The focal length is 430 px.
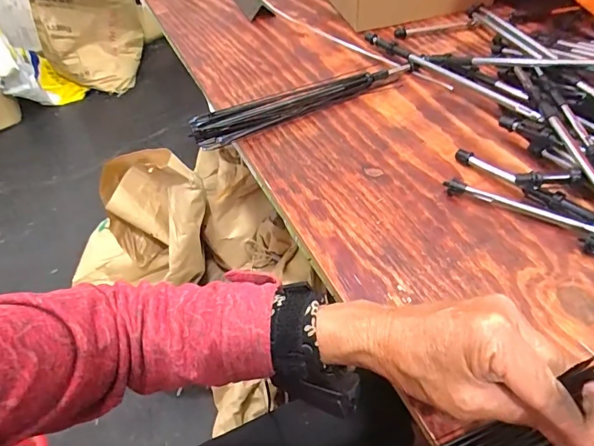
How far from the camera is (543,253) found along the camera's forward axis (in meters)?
0.420

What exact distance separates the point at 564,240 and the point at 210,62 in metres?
0.596

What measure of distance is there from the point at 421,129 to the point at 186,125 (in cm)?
170.1

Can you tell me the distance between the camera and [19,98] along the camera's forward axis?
7.196 ft

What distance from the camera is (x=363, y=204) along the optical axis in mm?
479

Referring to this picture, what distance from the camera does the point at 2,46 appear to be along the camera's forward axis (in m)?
2.133

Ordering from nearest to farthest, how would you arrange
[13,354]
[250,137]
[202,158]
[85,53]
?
[13,354] → [250,137] → [202,158] → [85,53]

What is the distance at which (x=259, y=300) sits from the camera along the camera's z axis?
12.43 inches

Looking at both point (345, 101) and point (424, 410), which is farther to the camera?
point (345, 101)

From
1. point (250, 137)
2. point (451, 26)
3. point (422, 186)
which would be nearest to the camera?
point (422, 186)

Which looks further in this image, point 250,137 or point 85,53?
point 85,53

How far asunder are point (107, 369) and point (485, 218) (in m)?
0.383

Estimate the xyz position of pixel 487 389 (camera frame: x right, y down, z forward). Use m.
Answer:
(0.111, 0.097, 0.250)

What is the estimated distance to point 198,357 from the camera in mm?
312

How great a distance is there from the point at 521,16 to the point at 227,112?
55.8cm

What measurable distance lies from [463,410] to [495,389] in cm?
2.3

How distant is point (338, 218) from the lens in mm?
464

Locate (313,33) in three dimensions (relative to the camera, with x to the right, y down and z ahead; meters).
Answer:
(0.030, -0.353, 0.799)

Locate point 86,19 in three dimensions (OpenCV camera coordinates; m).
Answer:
(-1.189, -1.147, 2.418)

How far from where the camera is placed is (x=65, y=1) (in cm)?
229.9

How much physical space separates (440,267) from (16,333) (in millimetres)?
347

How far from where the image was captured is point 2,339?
0.240 meters

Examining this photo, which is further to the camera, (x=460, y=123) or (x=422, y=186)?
(x=460, y=123)
